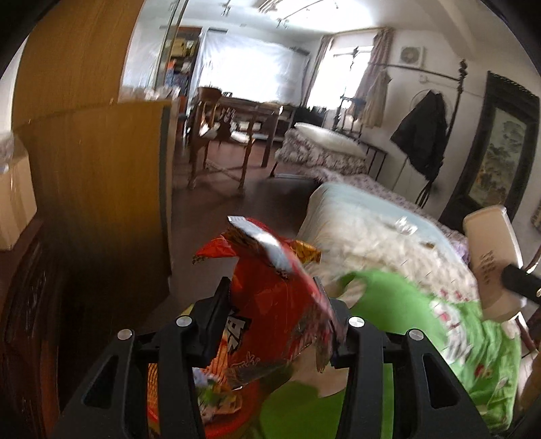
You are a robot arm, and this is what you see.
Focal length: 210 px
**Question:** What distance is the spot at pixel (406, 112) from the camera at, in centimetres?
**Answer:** That's 159.2 cm.

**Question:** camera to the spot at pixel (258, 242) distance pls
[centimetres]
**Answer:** That's 9.3 cm.

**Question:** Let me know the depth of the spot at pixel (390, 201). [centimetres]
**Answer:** The camera is 147.5 cm from the spot at pixel (390, 201).

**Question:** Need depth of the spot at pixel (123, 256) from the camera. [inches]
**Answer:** It's roughly 22.4 in from the lens.

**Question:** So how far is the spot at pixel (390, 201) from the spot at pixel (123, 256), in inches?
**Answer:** Somewhere around 68.7 in.

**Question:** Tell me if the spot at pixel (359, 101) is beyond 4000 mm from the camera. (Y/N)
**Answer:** N

